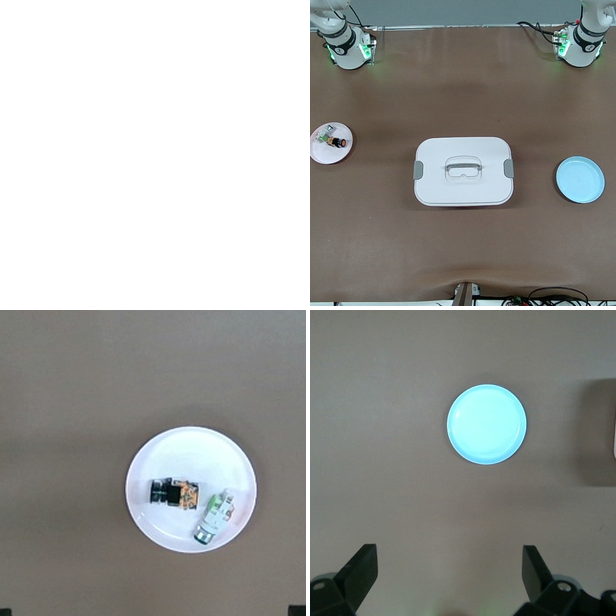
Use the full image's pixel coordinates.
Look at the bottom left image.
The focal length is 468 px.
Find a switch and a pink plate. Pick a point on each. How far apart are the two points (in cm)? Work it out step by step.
Switch: pixel (175, 493), depth ~ 64.8 cm
Pink plate: pixel (181, 457), depth ~ 66.3 cm
Gap across the image ~ 5.0 cm
Depth gap = 66.3 - 64.8 = 1.5 cm
Distance = sqrt(gap across the image**2 + depth gap**2) = sqrt(5.0**2 + 1.5**2) = 5.2 cm
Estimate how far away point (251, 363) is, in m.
0.642
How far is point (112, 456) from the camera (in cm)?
67.2
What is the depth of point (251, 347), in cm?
63.8
